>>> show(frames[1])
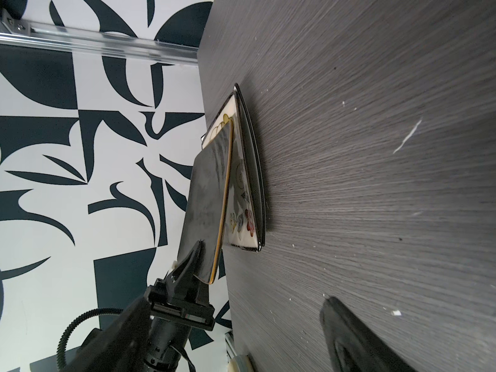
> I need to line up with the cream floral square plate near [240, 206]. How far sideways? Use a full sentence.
The off-center distance of the cream floral square plate near [240, 206] from the gripper centerline is 0.9 cm right.
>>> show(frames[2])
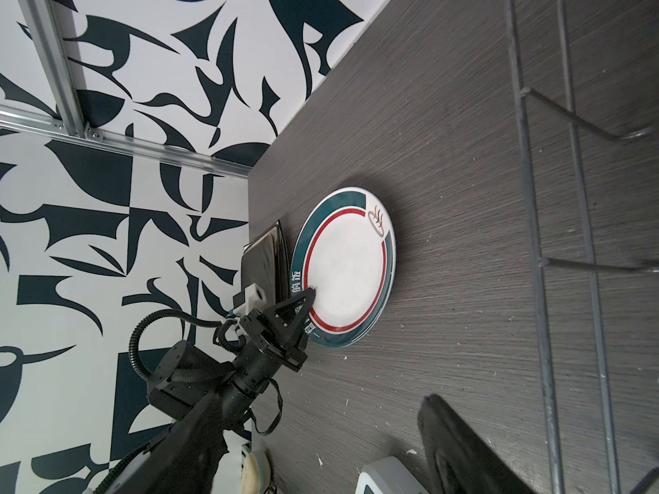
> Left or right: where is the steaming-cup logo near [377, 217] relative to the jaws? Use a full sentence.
To grasp the steaming-cup logo near [377, 217], the jaws have to slide right.
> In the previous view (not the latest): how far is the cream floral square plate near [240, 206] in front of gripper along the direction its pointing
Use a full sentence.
Depth-wise, along the approach, the cream floral square plate near [240, 206] lies in front of the fingers by 22.3 cm.
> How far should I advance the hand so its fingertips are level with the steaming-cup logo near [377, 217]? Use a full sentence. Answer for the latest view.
Looking down the gripper's axis, the fingertips are behind the steaming-cup logo near [377, 217] by 25.9 cm.
